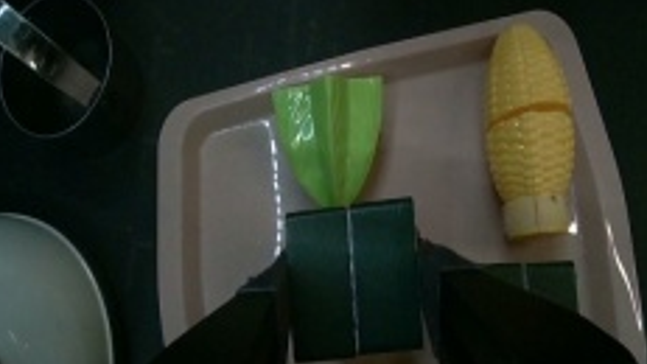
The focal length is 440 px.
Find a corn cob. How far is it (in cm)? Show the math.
Position in the image: (533, 119)
Edges: (485, 131), (572, 131)
Apparent span = 572 − 485 = 87 px
Actual span ≈ 4.1 cm
Distance = focal length × actual span / apparent span = 440 × 4.1 / 87 = 20.7 cm
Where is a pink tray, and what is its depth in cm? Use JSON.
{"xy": [211, 147], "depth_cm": 24.6}
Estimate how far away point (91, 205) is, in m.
0.243
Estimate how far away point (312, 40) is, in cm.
25.6
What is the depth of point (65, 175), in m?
0.247
